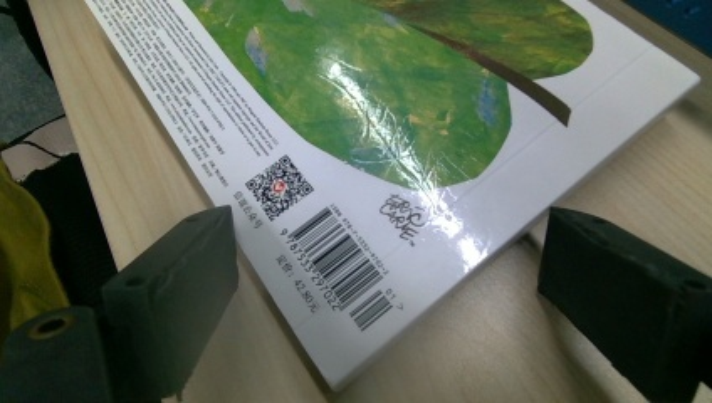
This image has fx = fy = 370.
What distance separates the spot at (326, 245) from the camera?
Answer: 10.1cm.
Tell me if the glossy book cover at (370, 101) is nearer to the camera than 20cm. Reply YES or NO.
Answer: YES.
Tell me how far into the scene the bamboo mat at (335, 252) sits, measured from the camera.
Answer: Not in view.
dist the spot at (343, 387) to the spot at (321, 56)?
Answer: 10.2cm.
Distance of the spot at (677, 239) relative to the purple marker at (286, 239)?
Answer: Not visible.
